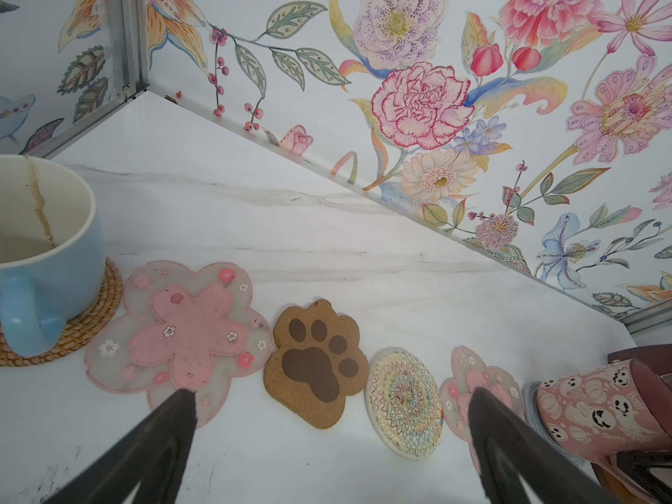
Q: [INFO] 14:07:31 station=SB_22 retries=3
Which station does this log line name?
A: SB_22
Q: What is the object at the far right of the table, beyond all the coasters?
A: It's a pink mug decorated with little pale faces.
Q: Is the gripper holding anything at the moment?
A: No, its dark fingers are apart with nothing visibly held between them.
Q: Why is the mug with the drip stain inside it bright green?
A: That mug isn't green; it's light blue on the outside.
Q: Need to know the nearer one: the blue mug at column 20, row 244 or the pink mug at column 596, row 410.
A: The blue mug sits closer.
